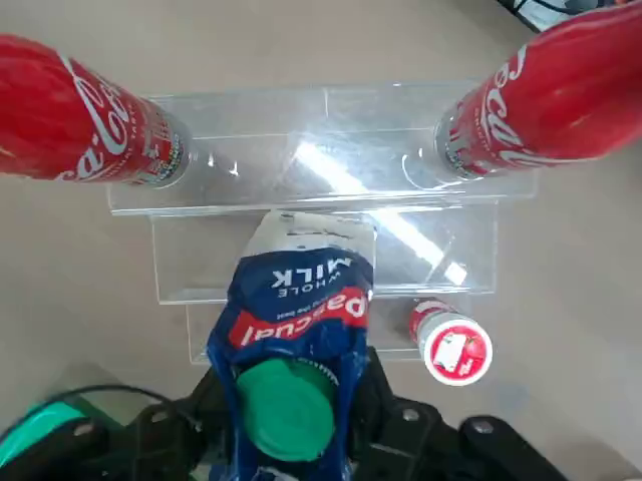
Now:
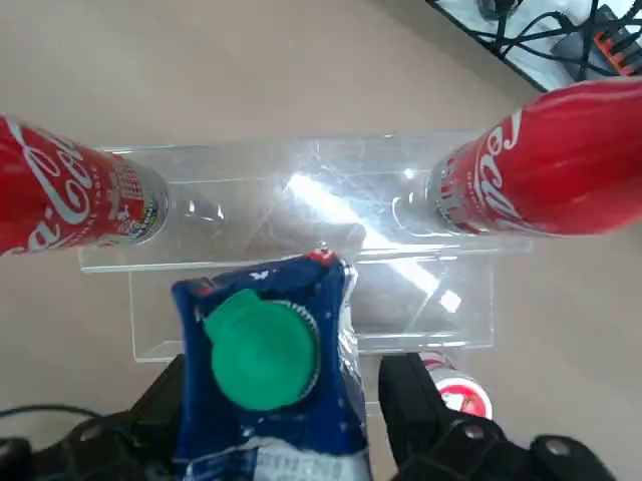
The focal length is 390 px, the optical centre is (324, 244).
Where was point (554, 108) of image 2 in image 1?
[554, 40]
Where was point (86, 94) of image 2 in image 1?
[102, 50]
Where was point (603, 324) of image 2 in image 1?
[601, 279]
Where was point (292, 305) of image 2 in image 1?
moved
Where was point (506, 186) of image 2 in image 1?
[510, 116]
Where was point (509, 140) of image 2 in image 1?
[514, 72]
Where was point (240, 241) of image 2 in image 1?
[258, 186]
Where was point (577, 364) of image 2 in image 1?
[574, 316]
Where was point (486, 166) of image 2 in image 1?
[492, 100]
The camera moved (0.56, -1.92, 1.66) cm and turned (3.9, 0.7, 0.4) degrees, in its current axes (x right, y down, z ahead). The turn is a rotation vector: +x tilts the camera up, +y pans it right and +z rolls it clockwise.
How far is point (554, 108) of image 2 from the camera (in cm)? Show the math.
Match in image 1: (554, 40)
Lens distortion: small
Corrected for the turn = (554, 40) rotated by (-3.9, -0.7, -0.4) degrees = (539, 72)
Disparity in y = 72 - 108 = -36 px
Pixels from centre = 72 - 244 = -172 px
Depth = (focal length * move down - pixels from centre * move ahead) / disparity = (390 * (-1.92) - (-172) * 1.66) / (-36) = (-748.8 - (-285.52)) / (-36) = -463.28 / (-36) = 12.9 cm
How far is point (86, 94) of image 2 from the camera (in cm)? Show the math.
Match in image 1: (102, 50)
Lens distortion: small
Corrected for the turn = (102, 50) rotated by (-3.9, -0.7, -0.4) degrees = (101, 82)
Disparity in x = 101 - 86 = 15 px
Pixels from centre = 101 - 324 = -223 px
Depth = (focal length * move right - pixels from centre * move ahead) / disparity = (390 * 0.56 - (-223) * 1.66) / 15 = (218.4 - (-370.18)) / 15 = 588.58 / 15 = 39.2 cm
